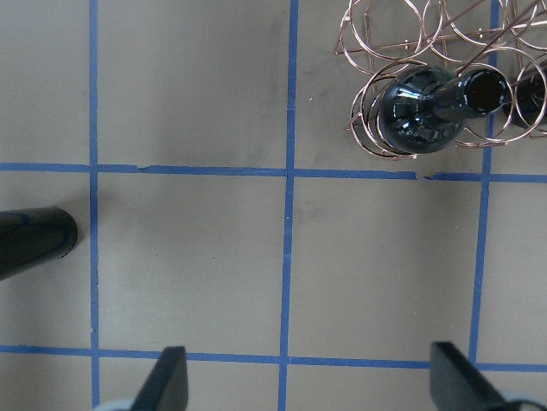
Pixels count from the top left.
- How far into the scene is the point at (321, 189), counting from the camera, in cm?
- 49.1 centimetres
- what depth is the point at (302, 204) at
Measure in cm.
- 49.4 centimetres
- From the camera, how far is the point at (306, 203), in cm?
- 49.3 centimetres
